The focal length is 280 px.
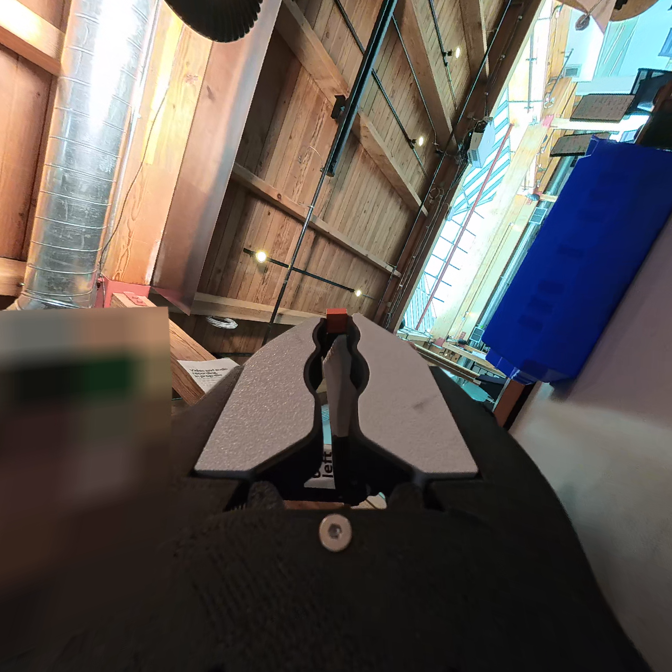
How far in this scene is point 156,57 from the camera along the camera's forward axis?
61.08 inches

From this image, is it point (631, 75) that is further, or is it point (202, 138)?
point (631, 75)

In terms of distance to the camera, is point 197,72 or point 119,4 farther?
point 197,72

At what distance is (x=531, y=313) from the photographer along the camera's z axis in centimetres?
33.3

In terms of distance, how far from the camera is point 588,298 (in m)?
0.316

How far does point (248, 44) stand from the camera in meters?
1.482

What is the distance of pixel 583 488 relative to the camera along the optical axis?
0.537 feet

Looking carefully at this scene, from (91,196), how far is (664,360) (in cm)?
196.2

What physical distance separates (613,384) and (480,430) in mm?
211

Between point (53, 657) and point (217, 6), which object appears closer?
point (53, 657)

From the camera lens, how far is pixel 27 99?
5.183 ft

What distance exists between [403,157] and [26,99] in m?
4.330

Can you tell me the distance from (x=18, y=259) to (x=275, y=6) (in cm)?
213.7

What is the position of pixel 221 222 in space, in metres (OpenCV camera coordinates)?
(-1.106, -1.096, 2.729)

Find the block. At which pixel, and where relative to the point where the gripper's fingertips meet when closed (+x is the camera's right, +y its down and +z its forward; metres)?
(336, 320), offset (0.000, 0.000, -0.010)

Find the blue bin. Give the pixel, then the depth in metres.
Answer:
(581, 269), 0.320 metres

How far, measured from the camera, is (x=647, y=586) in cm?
8.9

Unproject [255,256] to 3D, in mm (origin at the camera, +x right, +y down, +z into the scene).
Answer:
(-828, -821, 2907)

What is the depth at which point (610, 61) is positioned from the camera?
4.351m
